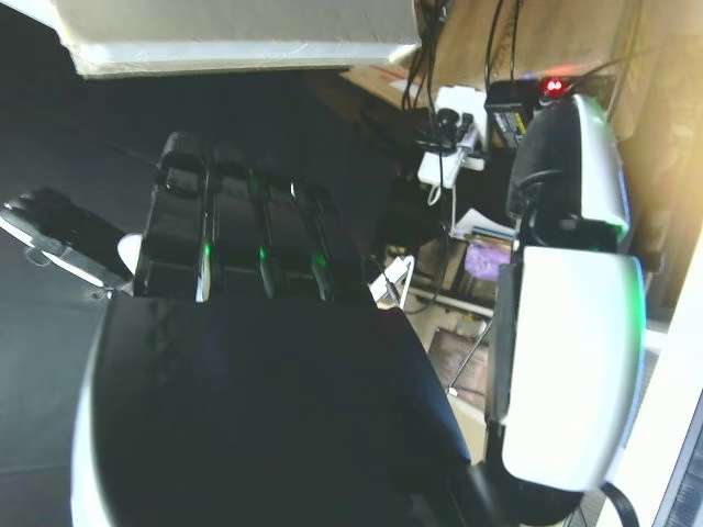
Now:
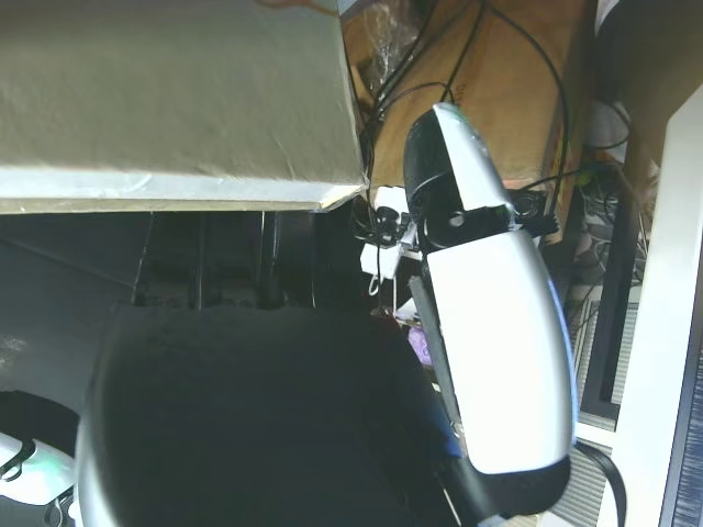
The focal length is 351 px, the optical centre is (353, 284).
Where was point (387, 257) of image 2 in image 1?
[447, 165]
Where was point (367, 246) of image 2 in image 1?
[428, 155]
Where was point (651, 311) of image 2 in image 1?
out of view
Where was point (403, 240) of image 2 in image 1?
[463, 144]
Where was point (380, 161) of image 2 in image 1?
[441, 63]
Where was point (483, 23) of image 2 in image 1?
out of view
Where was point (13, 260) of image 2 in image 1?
[125, 164]
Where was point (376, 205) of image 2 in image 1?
[437, 108]
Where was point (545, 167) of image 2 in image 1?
[616, 47]
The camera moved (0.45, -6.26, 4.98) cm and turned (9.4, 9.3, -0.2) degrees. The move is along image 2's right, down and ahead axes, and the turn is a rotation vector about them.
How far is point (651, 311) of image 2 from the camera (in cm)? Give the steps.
Match in image 1: out of view, so can't triangulate
Depth by eye ≈ 44.6 cm
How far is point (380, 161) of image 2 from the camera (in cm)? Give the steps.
Match in image 1: (441, 63)
Lens distortion: too large to triangulate
Depth by eye ≈ 57.6 cm
